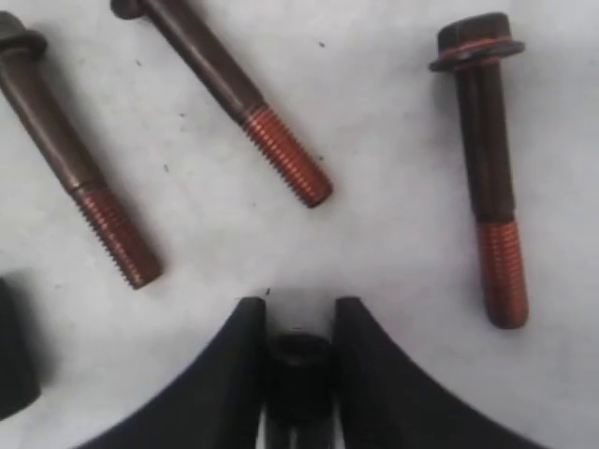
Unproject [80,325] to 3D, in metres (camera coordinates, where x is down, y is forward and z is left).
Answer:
(0.033, 0.125, 0.059)

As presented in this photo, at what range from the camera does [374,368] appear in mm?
84

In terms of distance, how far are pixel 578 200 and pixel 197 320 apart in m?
0.102

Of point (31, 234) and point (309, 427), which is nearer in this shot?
point (309, 427)

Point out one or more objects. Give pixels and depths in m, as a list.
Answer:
- sleeve [299, 360]: 0.102 m

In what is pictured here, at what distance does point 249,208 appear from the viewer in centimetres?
12.0

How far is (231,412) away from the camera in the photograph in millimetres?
70

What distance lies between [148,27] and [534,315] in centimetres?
12.2

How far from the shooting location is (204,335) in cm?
12.3

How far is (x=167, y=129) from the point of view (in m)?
0.119

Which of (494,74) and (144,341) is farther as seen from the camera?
(144,341)

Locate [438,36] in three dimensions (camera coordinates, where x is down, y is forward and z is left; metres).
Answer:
(-0.039, 0.107, -0.032)

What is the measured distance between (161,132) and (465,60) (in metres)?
0.075

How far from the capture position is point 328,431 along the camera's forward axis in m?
0.105

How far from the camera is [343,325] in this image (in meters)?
0.102

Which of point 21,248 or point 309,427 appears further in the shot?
point 21,248

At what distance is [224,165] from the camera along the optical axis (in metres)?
0.119

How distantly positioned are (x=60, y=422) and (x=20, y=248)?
49 millimetres
